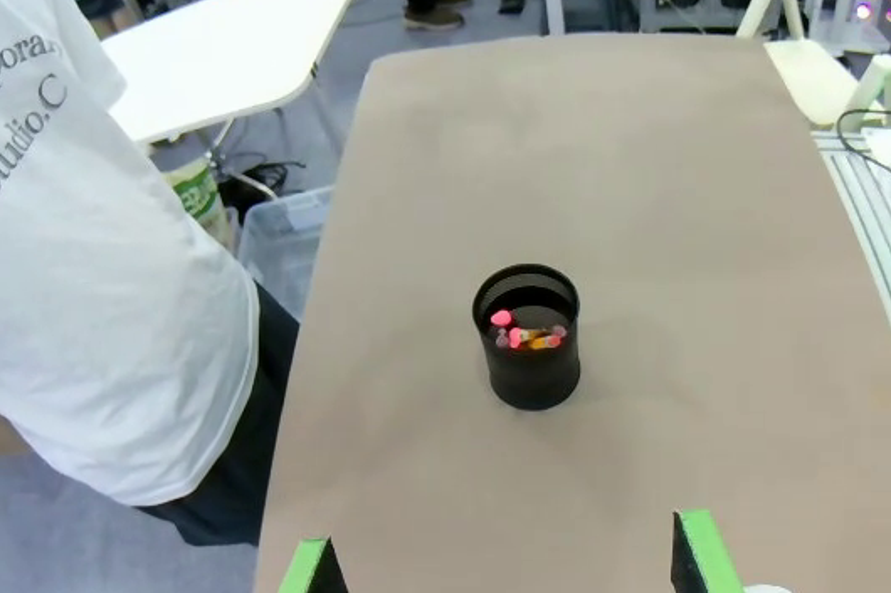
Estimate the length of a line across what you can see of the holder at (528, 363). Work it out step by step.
True size ≈ 12.3 cm
Opposite edges: (526, 264), (526, 409)
Size in pixels = 409 − 264 = 145 px
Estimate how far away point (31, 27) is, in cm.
34.6
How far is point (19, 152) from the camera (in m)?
0.368
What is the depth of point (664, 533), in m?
0.461
